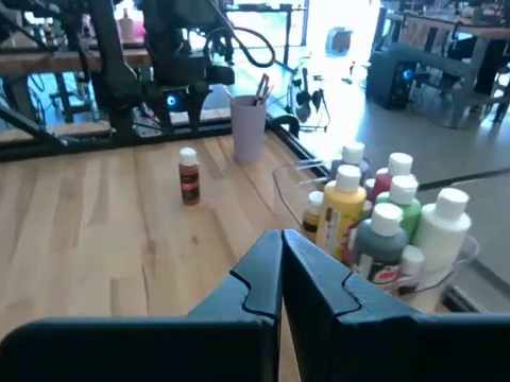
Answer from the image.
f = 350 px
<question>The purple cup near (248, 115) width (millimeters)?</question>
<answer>64 millimeters</answer>
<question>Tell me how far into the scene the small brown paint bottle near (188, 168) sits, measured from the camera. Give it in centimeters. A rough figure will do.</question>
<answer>57 centimeters</answer>
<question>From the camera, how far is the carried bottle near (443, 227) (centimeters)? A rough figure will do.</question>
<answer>36 centimeters</answer>
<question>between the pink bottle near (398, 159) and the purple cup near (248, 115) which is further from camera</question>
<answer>the purple cup</answer>
